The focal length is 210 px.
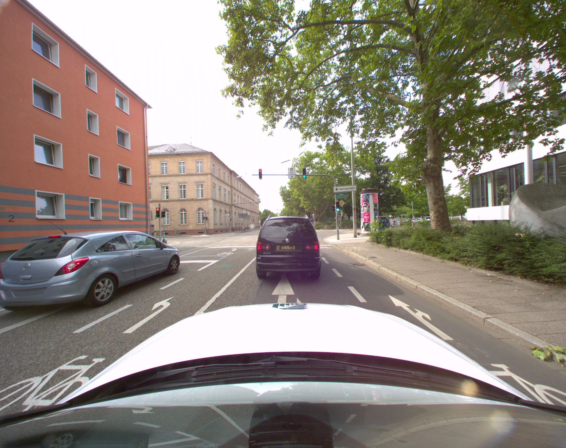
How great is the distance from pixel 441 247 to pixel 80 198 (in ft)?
60.7

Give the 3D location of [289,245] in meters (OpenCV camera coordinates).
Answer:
(0.05, 0.55, 5.27)

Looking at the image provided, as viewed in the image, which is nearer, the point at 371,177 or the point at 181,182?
the point at 181,182

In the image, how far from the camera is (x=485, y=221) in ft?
20.7

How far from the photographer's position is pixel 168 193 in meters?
35.5

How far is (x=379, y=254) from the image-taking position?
890cm

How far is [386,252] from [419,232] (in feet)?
5.64

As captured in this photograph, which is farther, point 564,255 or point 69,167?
point 69,167

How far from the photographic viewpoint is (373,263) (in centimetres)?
748

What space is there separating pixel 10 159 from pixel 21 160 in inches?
18.5

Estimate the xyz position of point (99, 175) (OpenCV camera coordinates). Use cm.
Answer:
(-1243, -309, 1404)

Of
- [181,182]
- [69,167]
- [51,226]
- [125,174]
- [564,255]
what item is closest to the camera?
[564,255]

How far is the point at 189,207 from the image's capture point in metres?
35.5

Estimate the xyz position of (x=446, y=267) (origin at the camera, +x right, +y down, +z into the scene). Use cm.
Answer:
(460, 126, 610)

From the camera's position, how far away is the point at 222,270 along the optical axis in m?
7.09

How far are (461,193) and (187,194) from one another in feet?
167

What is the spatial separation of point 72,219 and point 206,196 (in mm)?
23768

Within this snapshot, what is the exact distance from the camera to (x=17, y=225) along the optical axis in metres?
9.71

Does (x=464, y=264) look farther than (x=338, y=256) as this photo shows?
No

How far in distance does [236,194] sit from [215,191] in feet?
43.9

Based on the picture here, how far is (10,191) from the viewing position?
9.50 m

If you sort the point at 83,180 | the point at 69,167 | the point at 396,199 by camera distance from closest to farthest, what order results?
the point at 69,167 < the point at 83,180 < the point at 396,199

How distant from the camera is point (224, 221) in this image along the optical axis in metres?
42.2
